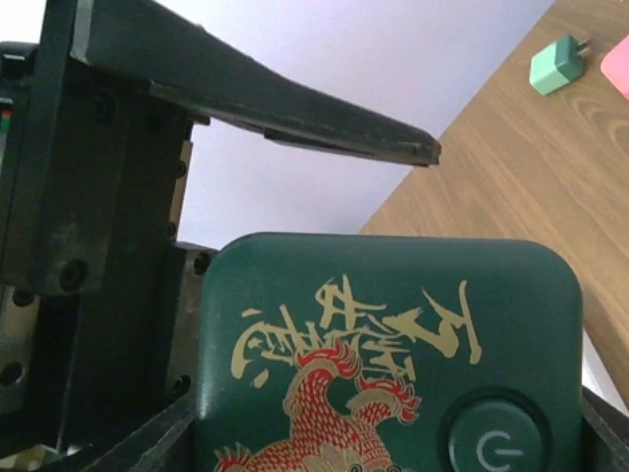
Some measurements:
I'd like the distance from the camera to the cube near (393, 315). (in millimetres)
I'd say 74 millimetres.
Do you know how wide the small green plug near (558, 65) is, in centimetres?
That'd be about 5.7 centimetres.
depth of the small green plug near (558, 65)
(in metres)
Somewhere near 0.486 metres.
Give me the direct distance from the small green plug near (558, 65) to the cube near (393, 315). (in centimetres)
roughly 47.5 centimetres
